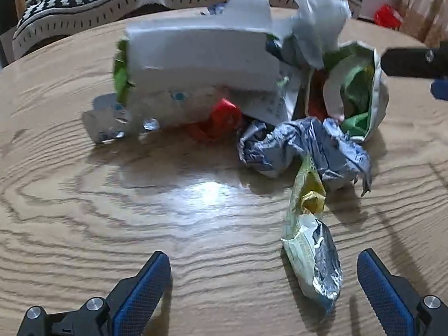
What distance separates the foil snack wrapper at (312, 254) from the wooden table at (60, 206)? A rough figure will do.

16 centimeters

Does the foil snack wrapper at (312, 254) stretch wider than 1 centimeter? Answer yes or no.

yes

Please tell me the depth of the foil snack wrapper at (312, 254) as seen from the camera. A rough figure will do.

11 centimeters

